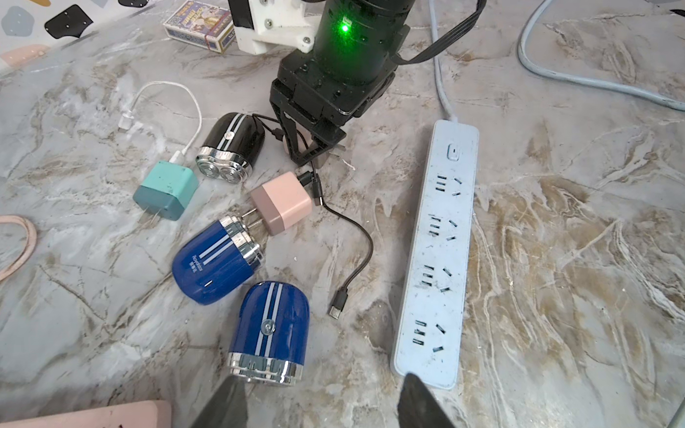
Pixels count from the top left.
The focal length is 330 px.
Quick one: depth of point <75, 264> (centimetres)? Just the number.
29
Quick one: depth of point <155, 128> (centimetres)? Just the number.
36
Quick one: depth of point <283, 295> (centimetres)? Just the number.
26
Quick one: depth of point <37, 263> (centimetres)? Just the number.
29
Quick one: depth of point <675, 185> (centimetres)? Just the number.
35
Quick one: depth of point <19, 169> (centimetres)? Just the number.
33
